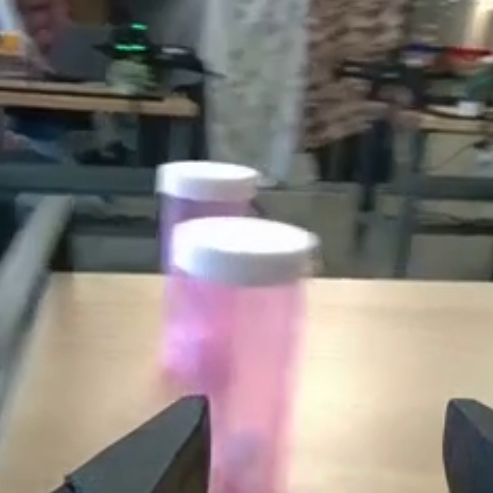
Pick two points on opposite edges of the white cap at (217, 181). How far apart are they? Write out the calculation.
Physical size ~ 2.8 cm
Edges: (156, 181), (258, 181)
Size in the image = 258 - 156 = 102 px
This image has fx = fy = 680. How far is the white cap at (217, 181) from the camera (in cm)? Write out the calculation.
Distance from the camera = focal length * physical size / size in the image = 680 * 2.8 / 102 = 18.7 cm
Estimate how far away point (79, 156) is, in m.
2.896
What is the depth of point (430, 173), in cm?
331.1
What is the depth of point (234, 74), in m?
4.663
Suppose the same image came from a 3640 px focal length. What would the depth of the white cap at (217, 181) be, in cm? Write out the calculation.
Distance from the camera = focal length * physical size / size in the image = 3640 * 2.8 / 102 = 99.9 cm
